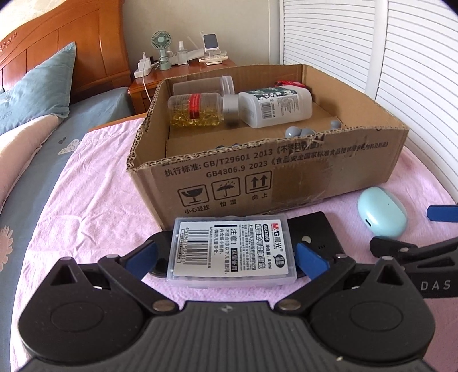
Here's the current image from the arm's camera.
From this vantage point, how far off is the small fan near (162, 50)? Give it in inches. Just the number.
32.9
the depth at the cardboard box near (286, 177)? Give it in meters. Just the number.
0.159
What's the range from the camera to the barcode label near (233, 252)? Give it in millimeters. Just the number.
142
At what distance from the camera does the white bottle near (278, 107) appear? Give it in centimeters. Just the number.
23.7
